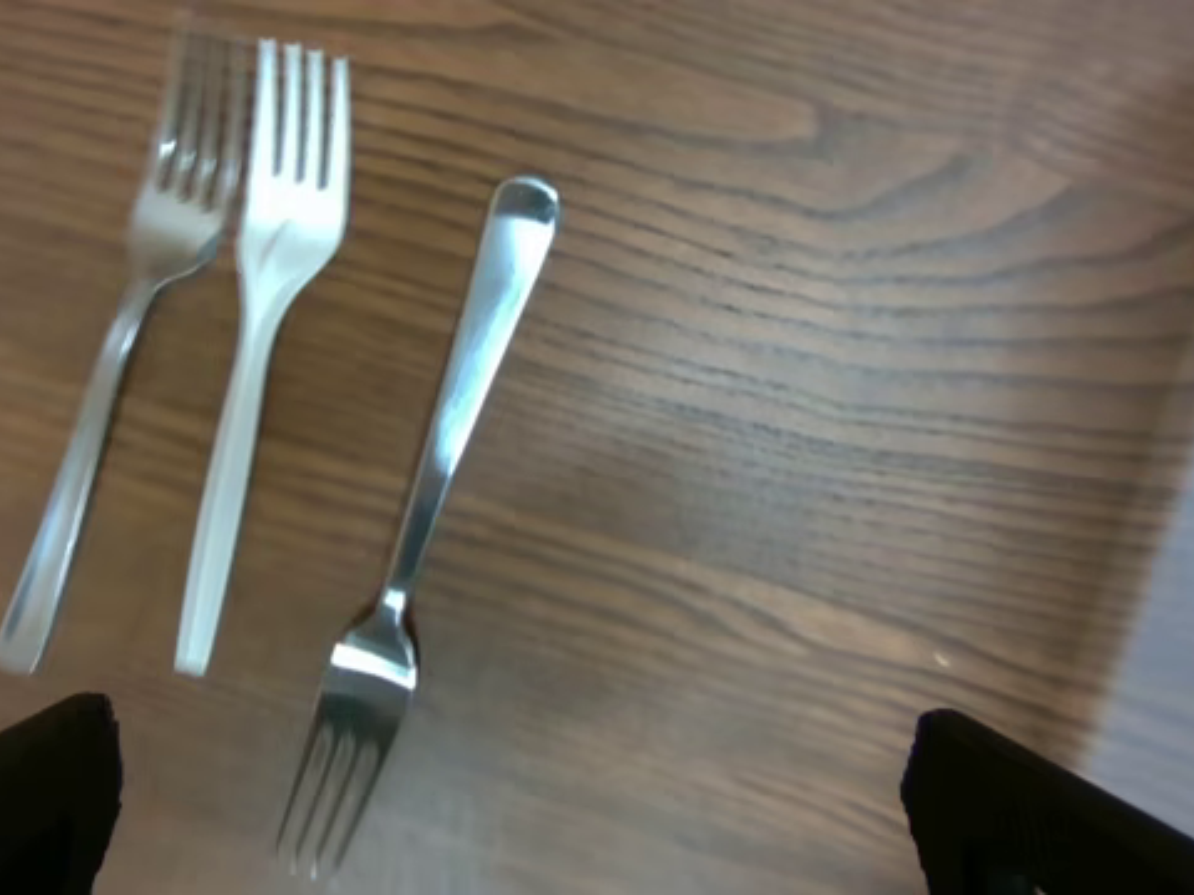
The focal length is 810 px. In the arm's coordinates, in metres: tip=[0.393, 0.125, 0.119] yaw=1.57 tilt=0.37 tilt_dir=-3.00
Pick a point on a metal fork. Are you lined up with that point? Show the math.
Metal fork: pixel (369, 682)
Spot straight below the gripper: (539, 533)
Gap right in the picture ≈ -0.046 m
Gap up in the picture ≈ -0.043 m
Picture right, in the arm's axes = (cos(yaw), sin(yaw)) = (cos(1.57), sin(1.57)) = (0.001, 1.000)
Picture up, in the arm's axes = (-sin(yaw), cos(yaw)) = (-1.000, 0.001)
Move = gap right * picture right + gap up * picture up = -0.046 * (0.001, 1.000) + (-0.043) * (-1.000, 0.001) = (0.043, -0.046) m
New position = tip + move = (0.393, 0.125) + (0.043, -0.046) = (0.436, 0.079) m
Distance to move = sqrt(0.043^2 + (-0.046)^2) = 0.063 m
Lined up (within 0.02 m)? 0.063 >= 0.02, so no
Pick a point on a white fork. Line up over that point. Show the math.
White fork: pixel (297, 207)
Spot straight below the gripper: (539, 533)
Gap right in the picture ≈ -0.064 m
Gap up in the picture ≈ 0.086 m
Picture right, in the arm's axes = (cos(yaw), sin(yaw)) = (cos(1.57), sin(1.57)) = (0.001, 1.000)
Picture up, in the arm's axes = (-sin(yaw), cos(yaw)) = (-1.000, 0.001)
Move = gap right * picture right + gap up * picture up = -0.064 * (0.001, 1.000) + 0.086 * (-1.000, 0.001) = (-0.086, -0.064) m
New position = tip + move = (0.393, 0.125) + (-0.086, -0.064) = (0.307, 0.061) m
Distance to move = sqrt((-0.086)^2 + (-0.064)^2) = 0.107 m
Lined up before the move (within 0.02 m)? 0.107 >= 0.02, so no
